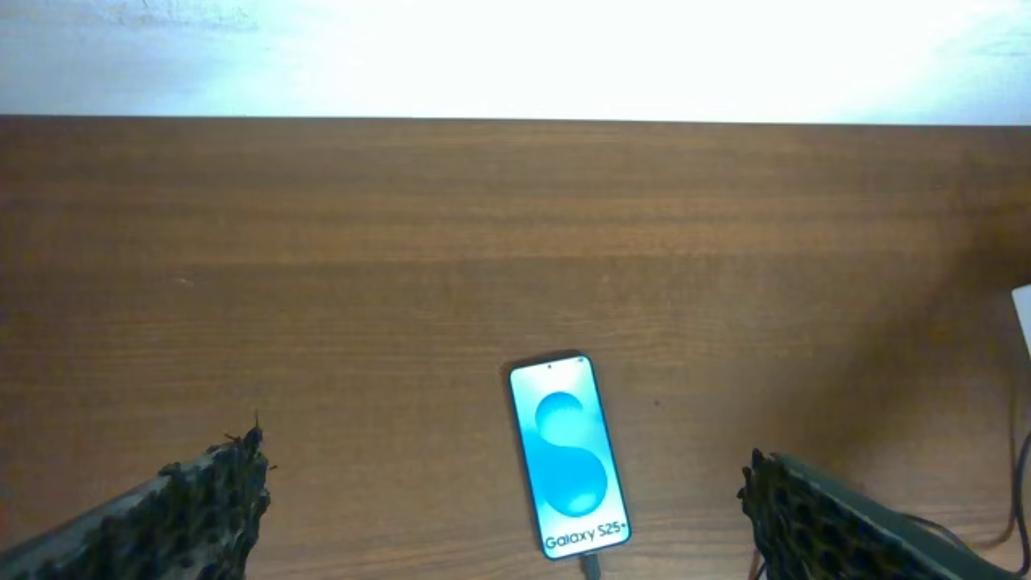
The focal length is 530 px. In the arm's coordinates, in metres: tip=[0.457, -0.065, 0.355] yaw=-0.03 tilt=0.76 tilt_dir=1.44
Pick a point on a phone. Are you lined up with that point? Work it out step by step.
Phone: at (556, 400)
Where the gripper would land if it went straight down: (470, 457)
Offset right in the image ≈ 0.073 m
Offset up in the image ≈ 0.048 m
Image right, in the arm's axes = (cos(yaw), sin(yaw)) = (cos(-0.03), sin(-0.03)) = (1.000, -0.030)
Image up, in the arm's axes = (-sin(yaw), cos(yaw)) = (0.030, 1.000)
Move = offset right × image right + offset up × image up = 0.073 × (1.000, -0.030) + 0.048 × (0.030, 1.000) = (0.074, 0.046) m
New position = tip + move = (0.457, -0.065) + (0.074, 0.046) = (0.531, -0.019) m
Distance to move = √(0.074² + 0.046²) = 0.087 m
Lined up (within 0.02 m)? 0.087 ≥ 0.02, so no
